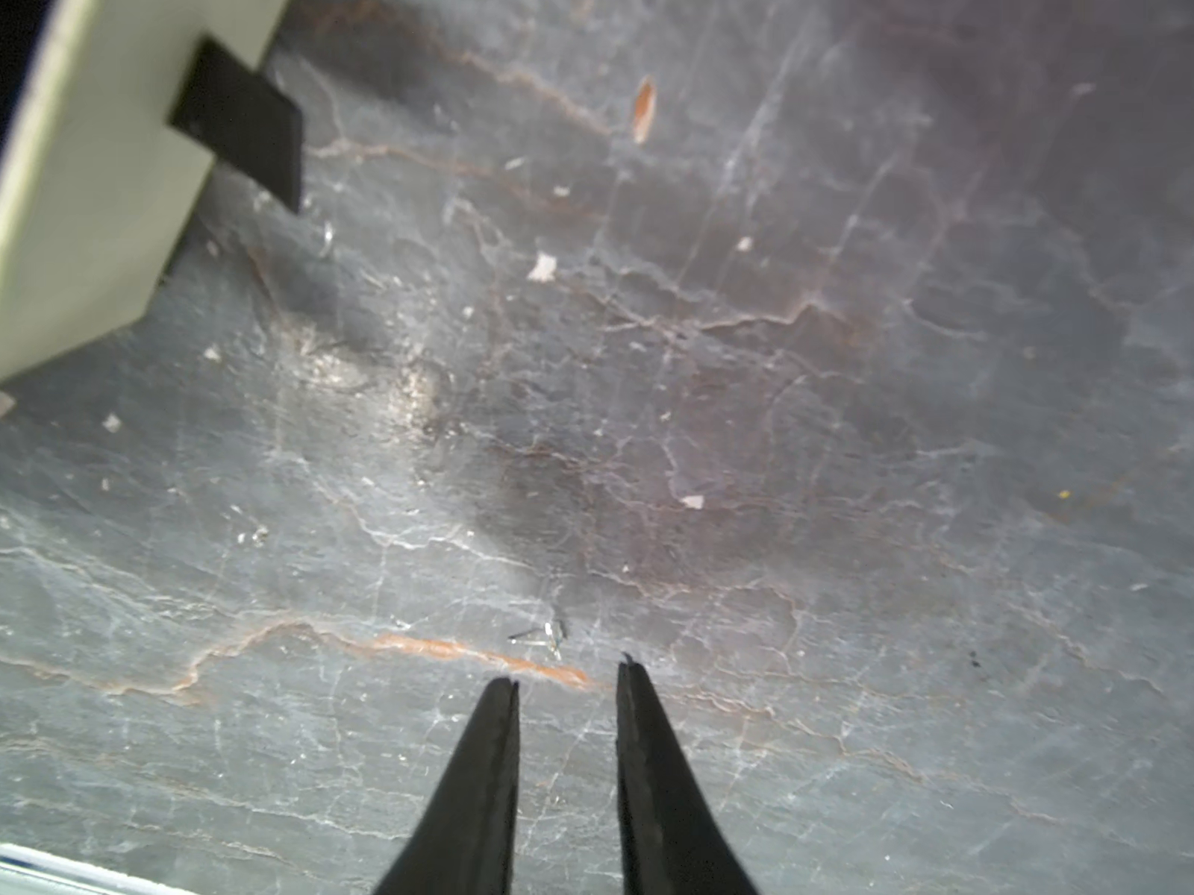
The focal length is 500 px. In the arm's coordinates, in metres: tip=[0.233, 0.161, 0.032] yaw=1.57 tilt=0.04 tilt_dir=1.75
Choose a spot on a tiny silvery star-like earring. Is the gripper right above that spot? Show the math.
Tiny silvery star-like earring: pixel (546, 635)
Where the gripper would land: (559, 617)
Offset right in the picture ≈ -0.003 m
Offset up in the picture ≈ -0.005 m
Picture right, in the arm's axes = (cos(yaw), sin(yaw)) = (cos(1.57), sin(1.57)) = (0.001, 1.000)
Picture up, in the arm's axes = (-sin(yaw), cos(yaw)) = (-1.000, 0.001)
Move = offset right × picture right + offset up × picture up = -0.003 × (0.001, 1.000) + (-0.005) × (-1.000, 0.001) = (0.005, -0.003) m
Target = tip + move = (0.233, 0.161) + (0.005, -0.003) = (0.238, 0.158) m
Distance to move = √(0.005² + (-0.003)²) = 0.006 m
Lined up (within 0.02 m)? 0.006 < 0.02, so yes
